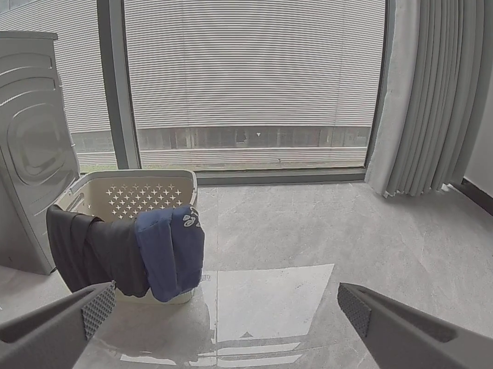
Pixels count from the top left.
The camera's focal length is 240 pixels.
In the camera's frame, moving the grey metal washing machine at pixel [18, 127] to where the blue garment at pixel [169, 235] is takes 0.522m to the right, 0.271m down and 0.110m back.
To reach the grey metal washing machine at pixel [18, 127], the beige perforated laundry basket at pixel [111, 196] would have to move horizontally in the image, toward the left.
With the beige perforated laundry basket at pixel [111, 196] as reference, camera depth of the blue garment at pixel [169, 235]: closer.
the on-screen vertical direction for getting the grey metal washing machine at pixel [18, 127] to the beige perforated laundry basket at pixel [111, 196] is down
